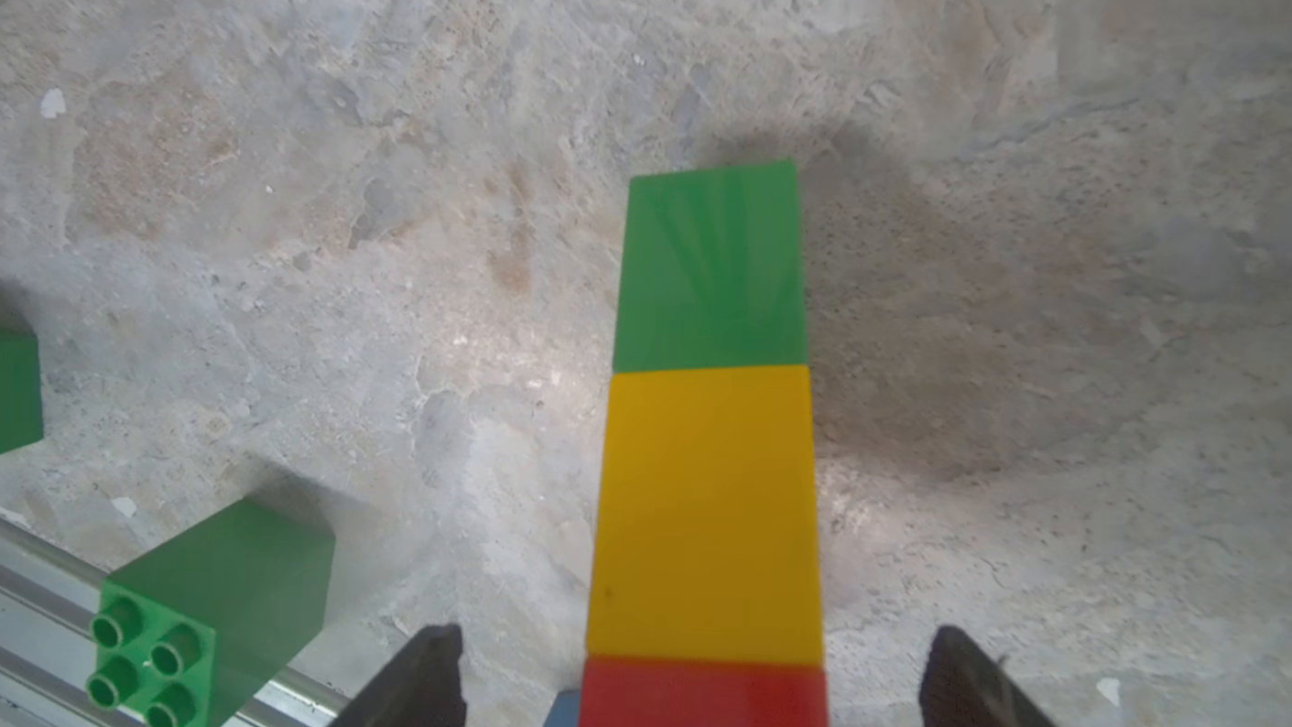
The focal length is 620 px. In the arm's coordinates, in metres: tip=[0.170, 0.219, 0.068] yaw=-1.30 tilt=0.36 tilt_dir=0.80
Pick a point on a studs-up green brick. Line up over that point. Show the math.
Studs-up green brick: at (210, 613)
Going straight down, the gripper lands at: (692, 651)
Offset right in the image ≈ -0.121 m
Offset up in the image ≈ -0.028 m, after correcting for the viewing angle (in raw pixels, the point is above the landing spot)
Image right, in the arm's axes = (cos(yaw), sin(yaw)) = (cos(-1.30), sin(-1.30)) = (0.267, -0.964)
Image up, in the arm's axes = (-sin(yaw), cos(yaw)) = (0.964, 0.267)
Move = offset right × image right + offset up × image up = -0.121 × (0.267, -0.964) + (-0.028) × (0.964, 0.267) = (-0.059, 0.109) m
New position = tip + move = (0.170, 0.219) + (-0.059, 0.109) = (0.111, 0.328) m
Length of the move = √((-0.059)² + 0.109²) = 0.124 m
Lined up before the move (within 0.02 m)? 0.124 ≥ 0.02, so no
